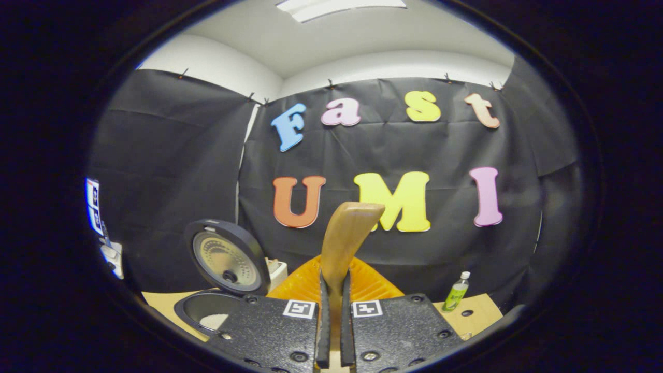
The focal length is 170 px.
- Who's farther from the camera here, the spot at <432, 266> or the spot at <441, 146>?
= spot at <441, 146>
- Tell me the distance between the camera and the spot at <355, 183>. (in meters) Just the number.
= 0.746
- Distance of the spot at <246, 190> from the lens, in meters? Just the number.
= 0.905
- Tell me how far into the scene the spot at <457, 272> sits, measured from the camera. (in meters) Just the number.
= 0.486
